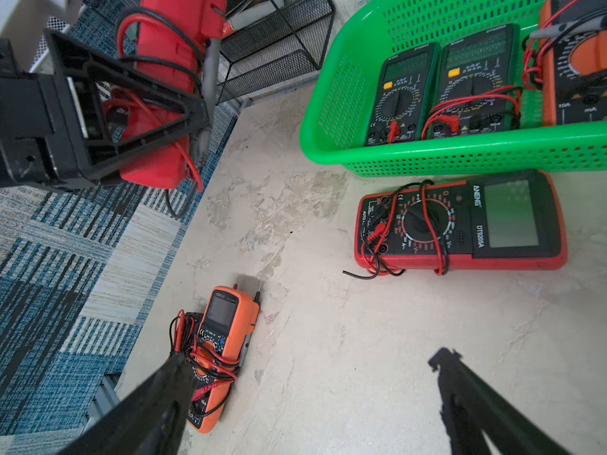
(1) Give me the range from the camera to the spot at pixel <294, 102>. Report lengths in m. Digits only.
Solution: 0.591
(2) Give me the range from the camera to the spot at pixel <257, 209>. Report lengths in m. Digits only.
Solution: 0.515
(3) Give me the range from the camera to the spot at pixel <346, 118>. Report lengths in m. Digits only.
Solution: 0.385
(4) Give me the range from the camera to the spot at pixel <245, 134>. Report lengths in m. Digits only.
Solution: 0.669
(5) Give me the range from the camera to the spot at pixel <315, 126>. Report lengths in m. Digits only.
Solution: 0.350
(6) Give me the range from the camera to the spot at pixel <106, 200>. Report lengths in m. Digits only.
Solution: 0.583
